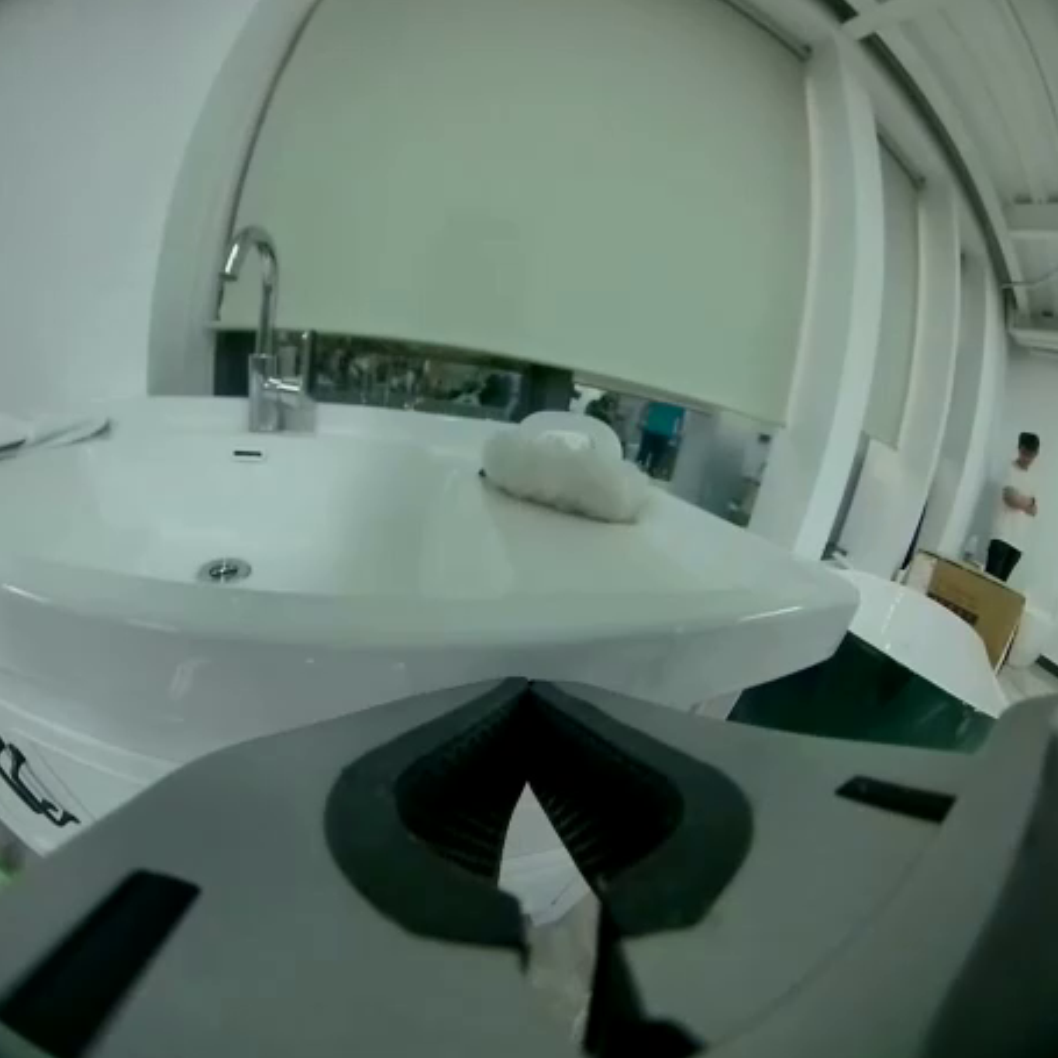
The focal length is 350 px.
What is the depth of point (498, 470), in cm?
34.7
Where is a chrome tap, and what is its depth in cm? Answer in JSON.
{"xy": [263, 354], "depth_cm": 38.9}
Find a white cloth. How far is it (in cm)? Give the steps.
Location: (566, 466)
Edge pixels: (487, 439), (646, 483)
Span in pixels = √((646 - 487)² + (483 - 439)²) = 165 px
True span ≈ 16.3 cm
Distance from the camera = focal length · true span / span in pixels = 350 · 16.3 / 165 = 34.6 cm
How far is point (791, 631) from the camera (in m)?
0.146
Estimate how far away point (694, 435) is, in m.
1.382
